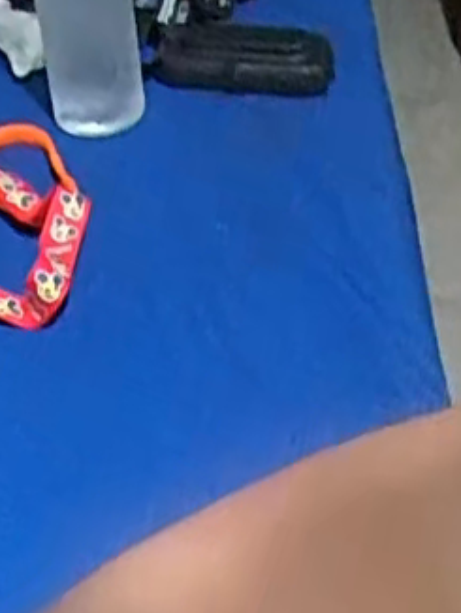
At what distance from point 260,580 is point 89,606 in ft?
0.16

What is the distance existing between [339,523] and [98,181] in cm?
42.1

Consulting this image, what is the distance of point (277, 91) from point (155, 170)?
9.5 cm

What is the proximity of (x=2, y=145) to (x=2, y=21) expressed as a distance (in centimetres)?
11.8

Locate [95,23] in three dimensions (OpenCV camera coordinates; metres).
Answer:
(-0.079, -0.165, 0.636)

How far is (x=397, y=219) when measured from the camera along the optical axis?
0.63m

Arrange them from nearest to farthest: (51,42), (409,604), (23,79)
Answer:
(409,604) → (51,42) → (23,79)

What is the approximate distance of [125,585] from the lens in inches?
11.70

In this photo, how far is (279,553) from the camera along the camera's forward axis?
0.942 ft

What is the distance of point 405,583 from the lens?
0.28 metres

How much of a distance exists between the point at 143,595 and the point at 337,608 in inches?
2.06

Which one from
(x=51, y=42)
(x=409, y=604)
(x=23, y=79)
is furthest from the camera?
(x=23, y=79)

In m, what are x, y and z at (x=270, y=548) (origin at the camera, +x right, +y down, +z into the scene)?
(0.010, 0.064, 0.287)

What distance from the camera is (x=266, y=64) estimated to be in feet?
2.30

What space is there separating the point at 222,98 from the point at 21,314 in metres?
0.23

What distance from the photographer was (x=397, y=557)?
282mm

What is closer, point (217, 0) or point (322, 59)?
point (322, 59)

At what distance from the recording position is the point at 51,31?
0.65 m

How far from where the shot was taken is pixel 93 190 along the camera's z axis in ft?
2.19

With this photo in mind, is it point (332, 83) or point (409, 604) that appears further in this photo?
point (332, 83)

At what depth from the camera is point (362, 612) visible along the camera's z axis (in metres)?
0.29

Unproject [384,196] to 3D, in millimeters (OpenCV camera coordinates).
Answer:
(88, -63, 636)

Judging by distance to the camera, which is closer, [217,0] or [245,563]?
[245,563]
